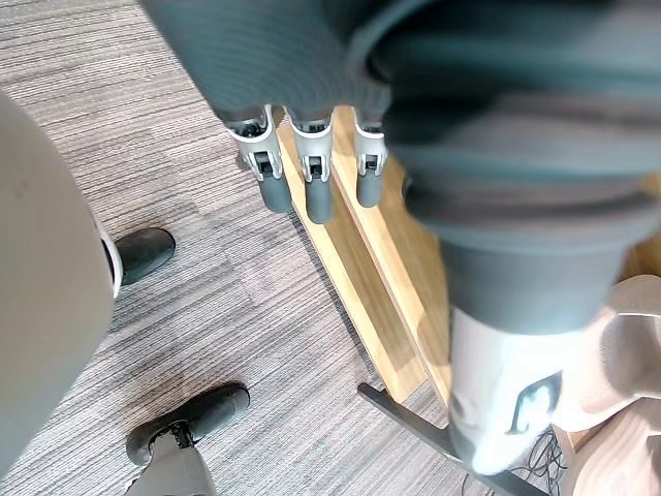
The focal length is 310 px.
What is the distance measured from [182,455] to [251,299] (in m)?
0.243

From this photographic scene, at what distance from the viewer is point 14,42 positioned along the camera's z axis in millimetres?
415

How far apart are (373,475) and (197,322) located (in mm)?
491

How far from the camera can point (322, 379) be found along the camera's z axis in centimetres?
61.3

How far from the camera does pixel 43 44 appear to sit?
431 mm

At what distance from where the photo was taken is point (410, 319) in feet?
1.242

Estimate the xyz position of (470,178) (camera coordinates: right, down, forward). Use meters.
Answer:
(0.020, -0.012, 0.047)

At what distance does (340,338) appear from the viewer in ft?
2.073

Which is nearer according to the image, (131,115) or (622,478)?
(622,478)

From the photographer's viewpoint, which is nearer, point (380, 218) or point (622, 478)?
point (622, 478)

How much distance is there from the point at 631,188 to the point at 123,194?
0.573 m

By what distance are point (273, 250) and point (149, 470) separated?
0.363 metres

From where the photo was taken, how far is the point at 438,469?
0.741 meters

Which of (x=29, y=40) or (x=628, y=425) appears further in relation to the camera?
(x=29, y=40)

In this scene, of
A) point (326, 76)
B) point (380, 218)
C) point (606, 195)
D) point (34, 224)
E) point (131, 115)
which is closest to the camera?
point (606, 195)

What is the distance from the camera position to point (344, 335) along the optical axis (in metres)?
0.636

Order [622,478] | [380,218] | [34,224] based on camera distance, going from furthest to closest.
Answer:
1. [380,218]
2. [622,478]
3. [34,224]

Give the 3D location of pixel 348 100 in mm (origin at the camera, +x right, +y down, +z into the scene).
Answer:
(2, -35, 69)

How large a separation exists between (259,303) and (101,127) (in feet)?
1.186

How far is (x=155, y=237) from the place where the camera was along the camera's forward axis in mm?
479

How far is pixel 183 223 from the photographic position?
0.507 metres

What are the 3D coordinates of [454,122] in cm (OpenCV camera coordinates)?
(1.7, -2.0, 4.5)
